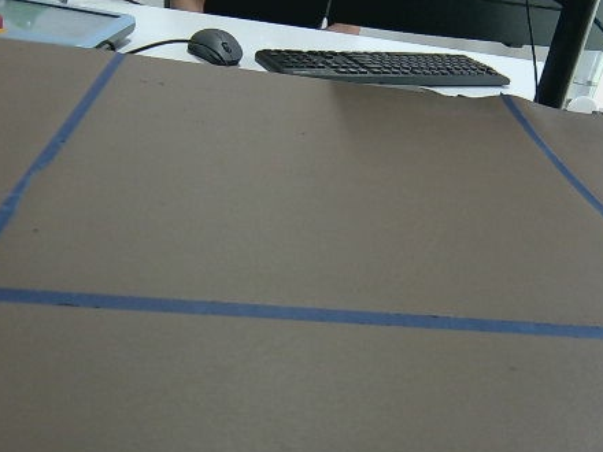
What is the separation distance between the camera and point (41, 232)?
347 mm

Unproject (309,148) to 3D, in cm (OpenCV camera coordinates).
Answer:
(0.6, -6.1, 50.0)

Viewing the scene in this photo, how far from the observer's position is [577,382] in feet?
0.966

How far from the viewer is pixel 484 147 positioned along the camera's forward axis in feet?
1.838

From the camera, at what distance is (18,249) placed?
13.01 inches

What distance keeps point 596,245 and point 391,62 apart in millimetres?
751

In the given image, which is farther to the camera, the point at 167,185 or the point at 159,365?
the point at 167,185

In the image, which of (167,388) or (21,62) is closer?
(167,388)

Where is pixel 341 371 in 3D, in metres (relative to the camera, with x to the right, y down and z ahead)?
(0.018, 0.065, 0.280)

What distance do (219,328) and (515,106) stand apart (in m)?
0.490

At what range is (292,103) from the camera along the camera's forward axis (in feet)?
1.929

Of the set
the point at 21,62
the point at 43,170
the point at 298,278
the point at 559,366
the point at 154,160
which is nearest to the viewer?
the point at 559,366

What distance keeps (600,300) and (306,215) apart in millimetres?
185

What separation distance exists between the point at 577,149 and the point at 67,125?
0.445 meters

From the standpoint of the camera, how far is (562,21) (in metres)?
0.735

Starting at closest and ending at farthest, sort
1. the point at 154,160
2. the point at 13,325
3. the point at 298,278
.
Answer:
1. the point at 13,325
2. the point at 298,278
3. the point at 154,160

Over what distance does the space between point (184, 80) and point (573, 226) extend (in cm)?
36.4

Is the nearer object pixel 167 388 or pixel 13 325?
pixel 167 388

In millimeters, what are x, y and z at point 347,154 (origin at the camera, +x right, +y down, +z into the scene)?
(36, -57, 500)

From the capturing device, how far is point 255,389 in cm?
26.5

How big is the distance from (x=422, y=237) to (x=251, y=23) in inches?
38.03

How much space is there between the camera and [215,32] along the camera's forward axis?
3.414 ft

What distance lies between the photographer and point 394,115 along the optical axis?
599 mm
